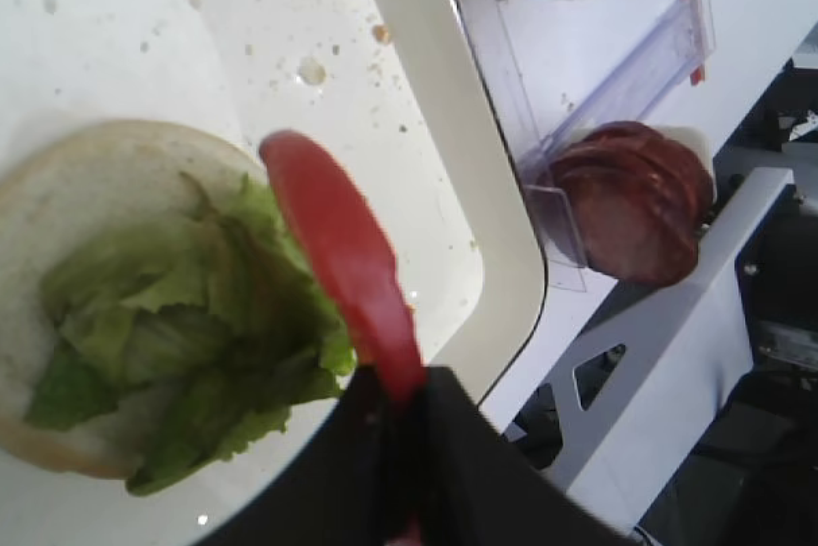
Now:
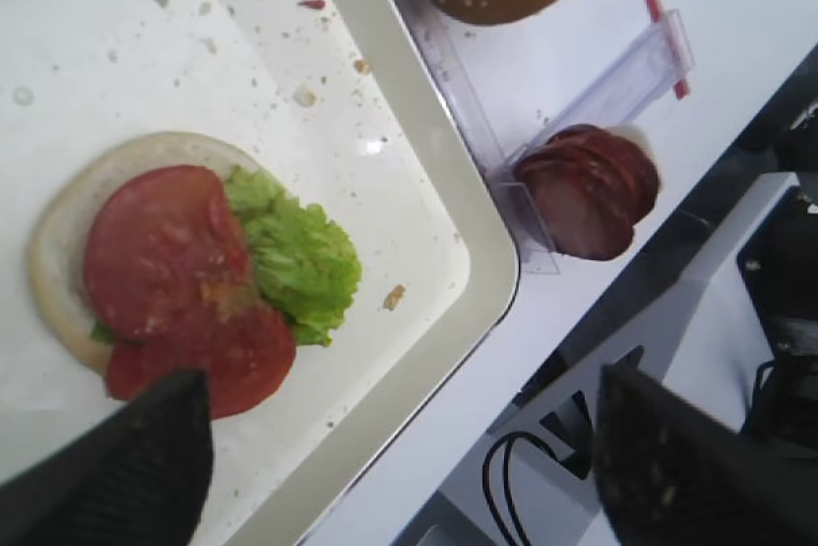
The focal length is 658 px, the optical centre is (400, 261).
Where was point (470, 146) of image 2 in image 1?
[508, 143]
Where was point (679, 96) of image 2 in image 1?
[694, 81]
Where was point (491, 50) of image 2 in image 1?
[523, 19]
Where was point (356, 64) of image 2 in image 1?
[375, 30]
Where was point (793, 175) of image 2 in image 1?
[789, 173]
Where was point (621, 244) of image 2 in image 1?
[680, 274]
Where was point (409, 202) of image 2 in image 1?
[424, 207]
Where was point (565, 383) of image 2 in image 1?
hidden
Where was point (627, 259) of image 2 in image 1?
hidden
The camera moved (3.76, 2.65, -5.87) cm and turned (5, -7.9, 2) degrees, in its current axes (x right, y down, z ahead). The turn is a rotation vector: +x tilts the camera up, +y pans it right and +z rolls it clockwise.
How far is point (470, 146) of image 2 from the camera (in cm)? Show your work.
Match in image 1: (508, 143)
Lens distortion: small
With the camera's turn undone = (508, 143) rotated by (-5, 7.9, -2) degrees = (599, 193)
Disparity in x = 599 - 470 = 129 px
Pixels from centre = 599 - 400 = 199 px
Depth = (focal length * move right - pixels from centre * move ahead) / disparity = (658 * 3.76 - 199 * (-5.87)) / 129 = (2474.08 - (-1168.13)) / 129 = 3642.21 / 129 = 28.2 cm
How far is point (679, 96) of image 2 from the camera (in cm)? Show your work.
Match in image 1: (694, 81)
Lens distortion: small
With the camera's turn undone = (694, 81) rotated by (-5, 7.9, -2) degrees = (797, 118)
Disparity in x = 797 - 679 = 118 px
Pixels from centre = 797 - 400 = 397 px
Depth = (focal length * move right - pixels from centre * move ahead) / disparity = (658 * 3.76 - 397 * (-5.87)) / 118 = (2474.08 - (-2330.39)) / 118 = 4804.47 / 118 = 40.7 cm
